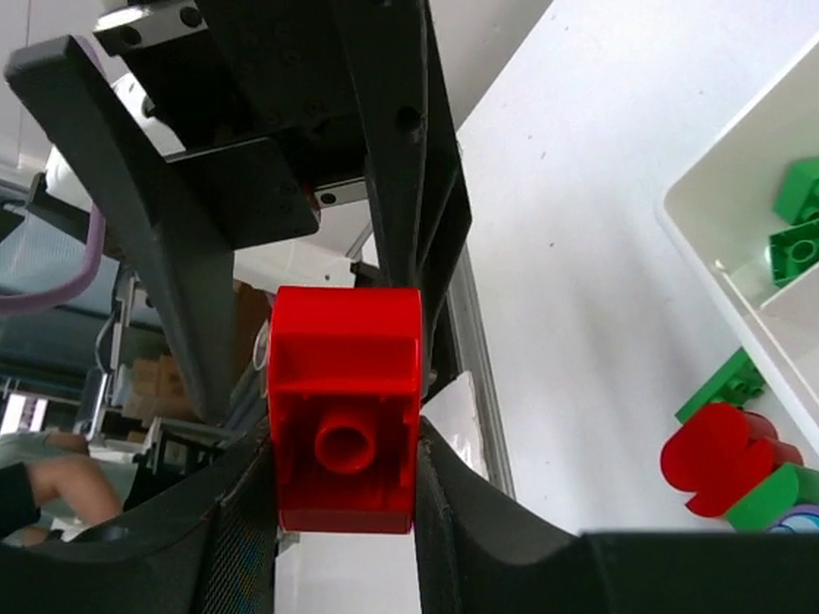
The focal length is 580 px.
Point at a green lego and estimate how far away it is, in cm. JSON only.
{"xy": [810, 191], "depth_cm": 32.1}
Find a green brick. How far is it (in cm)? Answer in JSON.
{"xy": [802, 245], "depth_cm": 32.2}
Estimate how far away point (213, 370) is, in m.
0.199
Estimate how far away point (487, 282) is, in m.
0.663
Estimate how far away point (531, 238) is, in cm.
60.9
